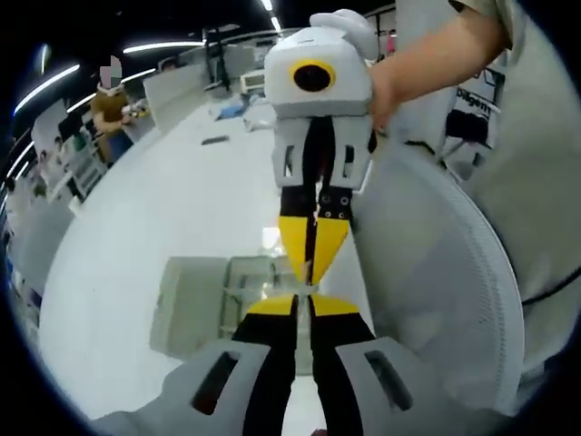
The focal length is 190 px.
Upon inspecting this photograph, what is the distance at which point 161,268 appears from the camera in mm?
296

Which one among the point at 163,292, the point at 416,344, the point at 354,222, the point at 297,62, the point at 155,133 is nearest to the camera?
the point at 297,62

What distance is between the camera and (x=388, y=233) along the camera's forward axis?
0.927 feet

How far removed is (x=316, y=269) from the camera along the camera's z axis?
0.403 feet

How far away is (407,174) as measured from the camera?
0.828ft

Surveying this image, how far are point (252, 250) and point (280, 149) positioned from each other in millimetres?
227

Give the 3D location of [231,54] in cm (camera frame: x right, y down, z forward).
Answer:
(-174.6, -402.3, 348.0)

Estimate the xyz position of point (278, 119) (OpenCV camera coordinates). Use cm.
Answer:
(-1.7, -7.6, 14.6)

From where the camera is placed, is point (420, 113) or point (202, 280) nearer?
point (202, 280)

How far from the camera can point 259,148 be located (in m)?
0.58

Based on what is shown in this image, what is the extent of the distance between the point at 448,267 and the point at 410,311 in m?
0.08

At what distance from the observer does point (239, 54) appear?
3.51m

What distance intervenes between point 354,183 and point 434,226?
0.600ft

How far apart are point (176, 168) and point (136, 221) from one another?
9.47 inches

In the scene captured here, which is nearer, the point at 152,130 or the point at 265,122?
the point at 265,122

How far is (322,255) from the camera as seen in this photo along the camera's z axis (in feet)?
0.40

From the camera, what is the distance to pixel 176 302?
0.23 m

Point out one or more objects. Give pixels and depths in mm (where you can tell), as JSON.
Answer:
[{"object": "divider", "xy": [245, 296]}, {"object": "fixture", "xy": [227, 291], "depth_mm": 226}]
